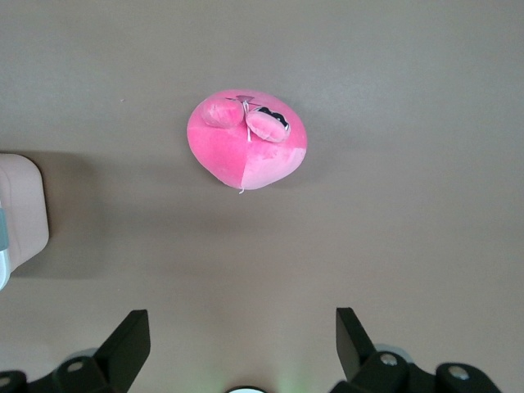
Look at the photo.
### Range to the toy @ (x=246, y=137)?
41.8 centimeters

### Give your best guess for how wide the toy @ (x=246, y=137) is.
15.6 centimeters

